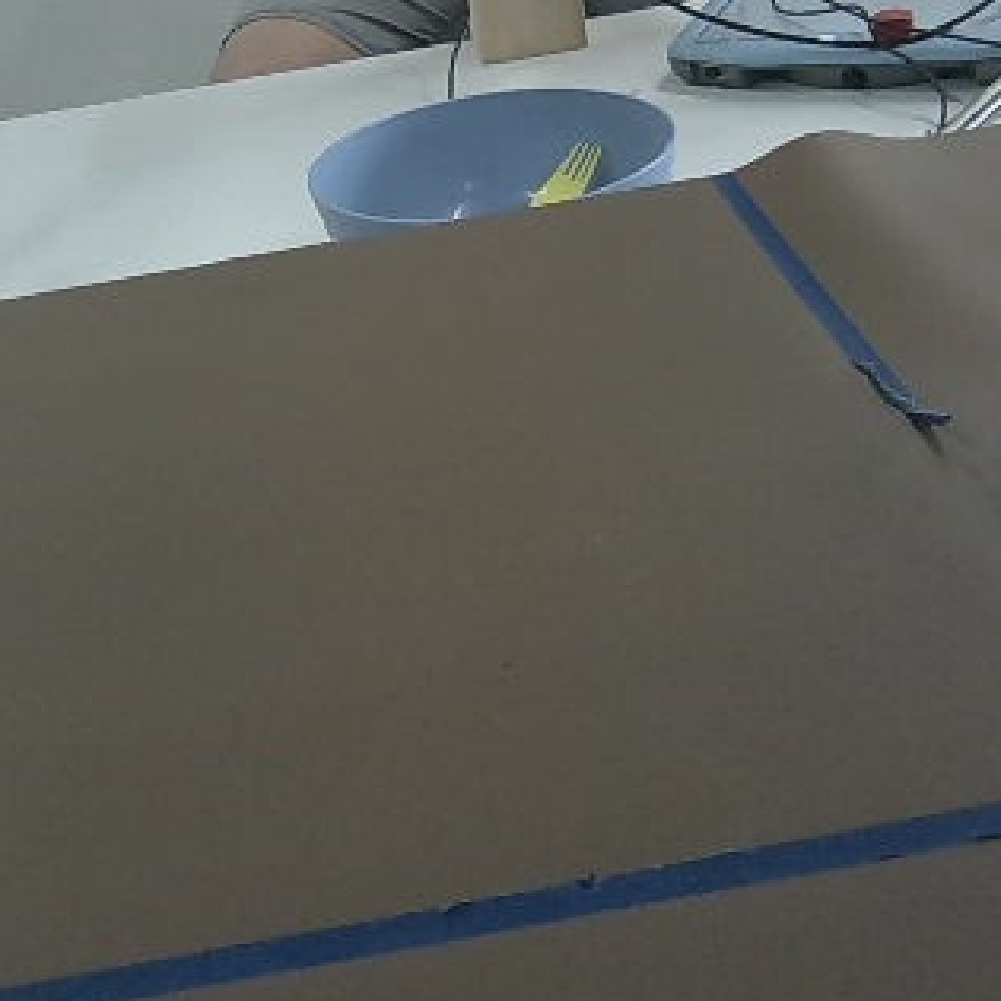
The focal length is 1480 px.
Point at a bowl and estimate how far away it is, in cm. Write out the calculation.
Location: (471, 154)
Edge pixels: (309, 188), (668, 120)
Size in the image = √((668 - 309)² + (188 - 120)²) = 365 px
Real size ≈ 19.7 cm
Depth = focal length · real size / size in the image = 1480 · 19.7 / 365 = 79.9 cm
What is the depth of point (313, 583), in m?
0.445
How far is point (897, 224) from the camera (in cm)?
60.9
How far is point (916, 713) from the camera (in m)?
0.359
